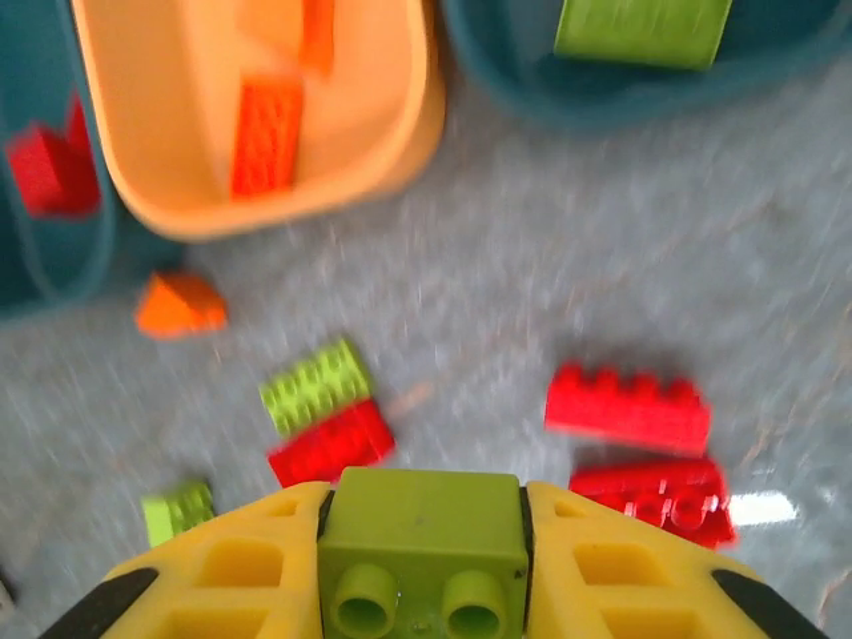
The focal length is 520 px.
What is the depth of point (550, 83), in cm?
23.6
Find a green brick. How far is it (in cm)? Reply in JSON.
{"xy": [420, 539], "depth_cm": 7.4}
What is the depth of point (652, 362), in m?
0.24
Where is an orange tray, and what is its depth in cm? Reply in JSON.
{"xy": [400, 133], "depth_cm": 19.6}
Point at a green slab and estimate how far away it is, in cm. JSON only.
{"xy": [643, 27], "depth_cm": 21.1}
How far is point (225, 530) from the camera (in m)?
0.07
